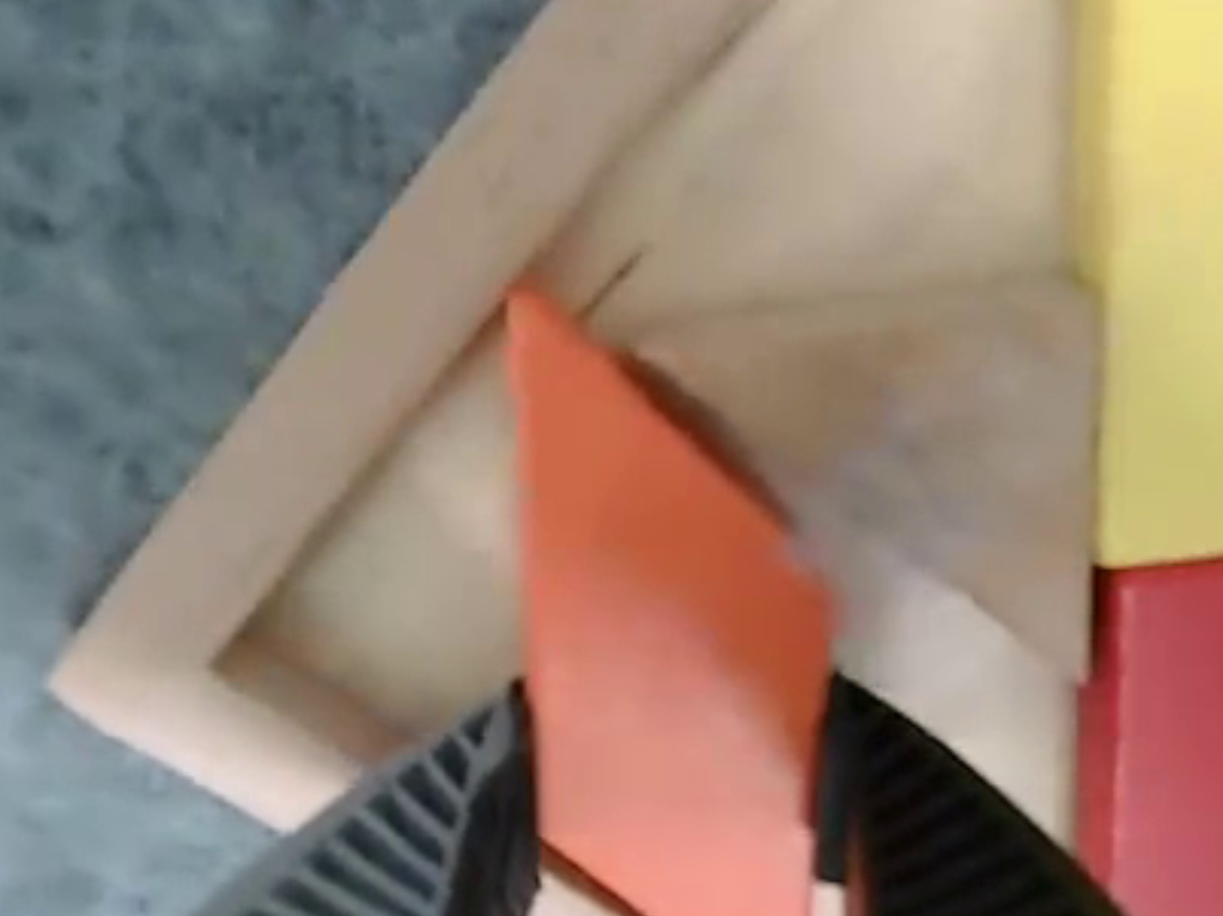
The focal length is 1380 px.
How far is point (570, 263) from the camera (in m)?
0.099
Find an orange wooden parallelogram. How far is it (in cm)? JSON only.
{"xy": [646, 601], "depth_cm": 10.7}
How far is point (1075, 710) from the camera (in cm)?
12.5
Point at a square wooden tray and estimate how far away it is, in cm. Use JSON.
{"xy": [381, 266], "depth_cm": 9.5}
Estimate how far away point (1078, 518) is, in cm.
11.1
